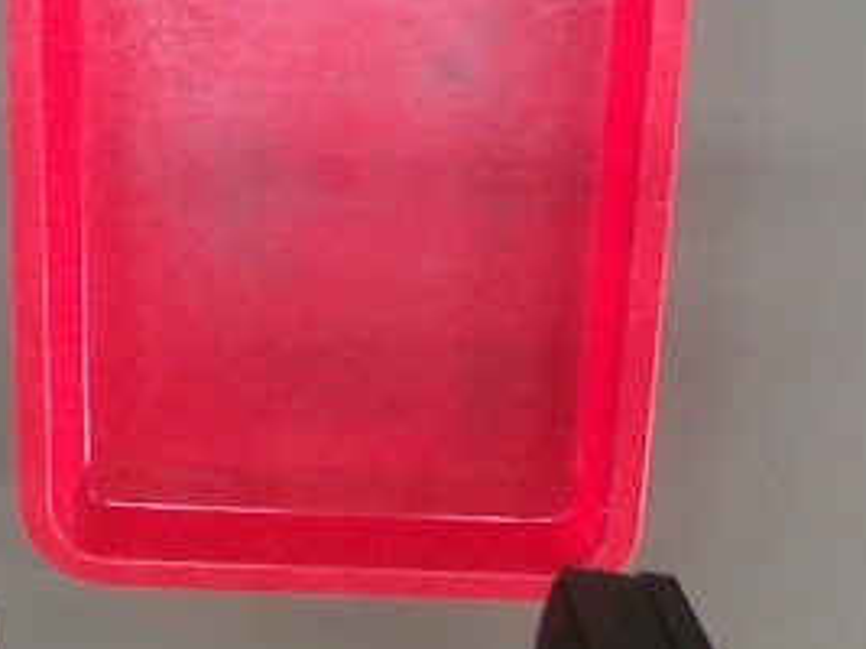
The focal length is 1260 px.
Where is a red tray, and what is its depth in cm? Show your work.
Position in the image: (355, 37)
Edge pixels: (13, 178), (668, 199)
Span in the image = √((668 − 13)² + (199 − 178)²) = 655 px
Physical span ≈ 26.3 cm
Depth = focal length × physical span / span in the image = 1260 × 26.3 / 655 = 50.6 cm
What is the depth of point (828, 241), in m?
0.53
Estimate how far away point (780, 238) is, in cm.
53.2
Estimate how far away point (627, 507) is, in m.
0.53
